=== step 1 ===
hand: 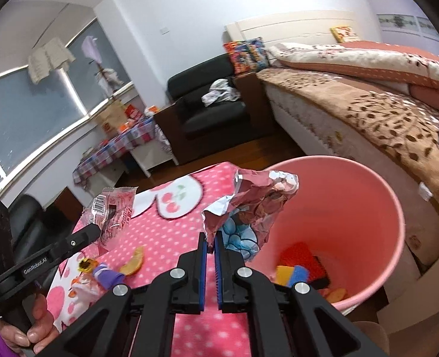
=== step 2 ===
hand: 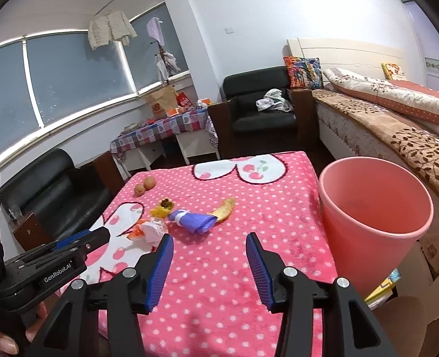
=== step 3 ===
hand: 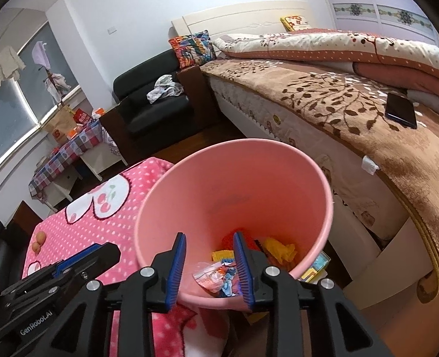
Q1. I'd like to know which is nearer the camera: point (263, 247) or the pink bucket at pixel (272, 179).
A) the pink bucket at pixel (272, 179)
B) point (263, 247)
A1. A)

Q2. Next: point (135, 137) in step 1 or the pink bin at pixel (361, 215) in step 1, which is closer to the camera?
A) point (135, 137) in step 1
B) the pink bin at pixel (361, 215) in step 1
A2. B)

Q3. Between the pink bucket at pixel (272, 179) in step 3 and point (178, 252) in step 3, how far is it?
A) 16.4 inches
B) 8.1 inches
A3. B)

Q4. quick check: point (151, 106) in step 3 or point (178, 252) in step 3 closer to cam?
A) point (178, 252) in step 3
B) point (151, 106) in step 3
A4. A)

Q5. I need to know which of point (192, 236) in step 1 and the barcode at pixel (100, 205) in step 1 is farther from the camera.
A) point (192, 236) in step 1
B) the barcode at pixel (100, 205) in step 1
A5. A)

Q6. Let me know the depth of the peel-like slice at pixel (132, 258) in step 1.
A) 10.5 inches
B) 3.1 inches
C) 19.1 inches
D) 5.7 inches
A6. A)

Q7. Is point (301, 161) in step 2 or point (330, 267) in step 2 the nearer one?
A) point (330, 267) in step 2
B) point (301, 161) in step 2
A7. A)

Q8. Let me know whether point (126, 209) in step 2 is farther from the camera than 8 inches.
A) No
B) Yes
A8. B)

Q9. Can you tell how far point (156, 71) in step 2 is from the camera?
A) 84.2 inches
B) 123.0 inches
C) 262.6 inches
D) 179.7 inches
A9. A)

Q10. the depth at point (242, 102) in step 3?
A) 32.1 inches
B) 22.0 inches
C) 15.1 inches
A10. A)

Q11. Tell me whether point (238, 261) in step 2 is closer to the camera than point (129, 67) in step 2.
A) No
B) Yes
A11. B)

